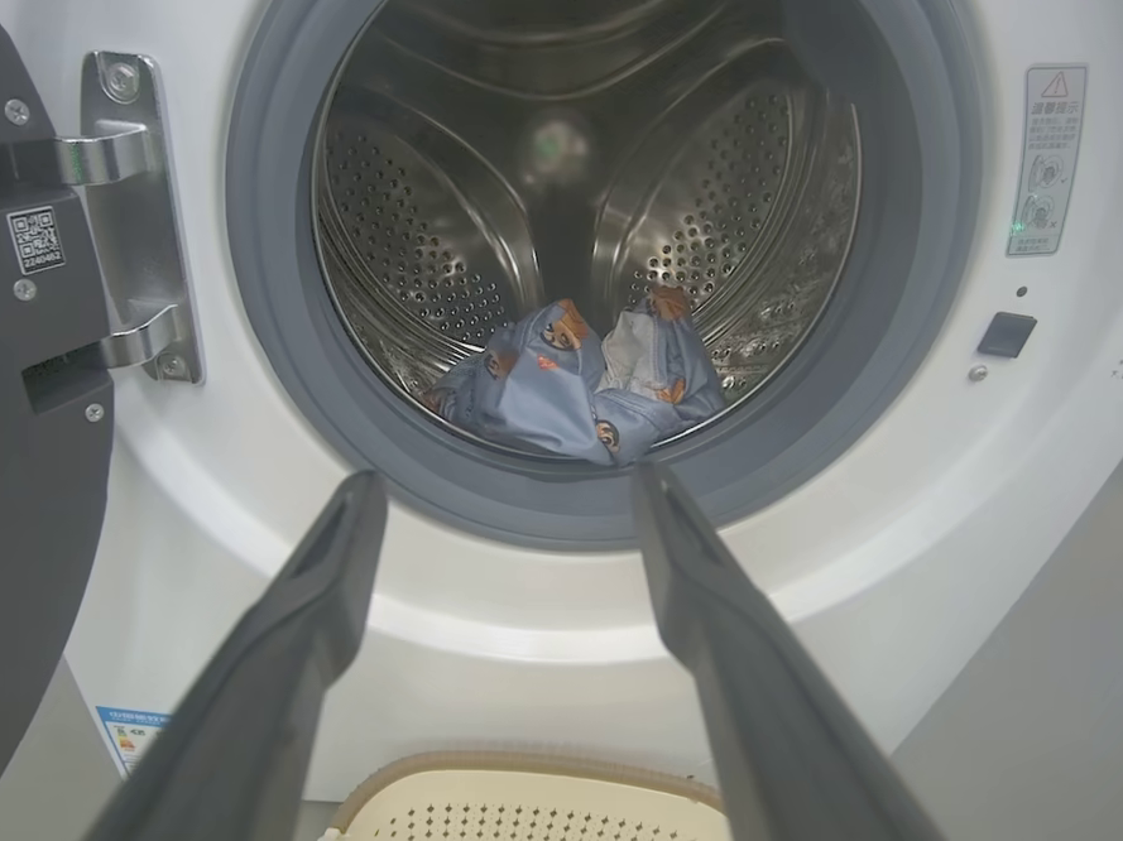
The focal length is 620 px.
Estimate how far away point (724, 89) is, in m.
0.49
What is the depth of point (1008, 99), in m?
0.23
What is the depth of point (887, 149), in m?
0.26
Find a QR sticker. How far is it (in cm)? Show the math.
Pixel: (36, 236)
Edges: (28, 210), (43, 270)
Span in the image = sqrt((43 - 28)^2 + (270 - 210)^2) = 62 px
True span ≈ 1.9 cm
Depth = focal length * true span / span in the image = 620 * 1.9 / 62 = 19.0 cm
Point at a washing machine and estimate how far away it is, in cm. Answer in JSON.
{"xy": [192, 167], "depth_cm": 23.5}
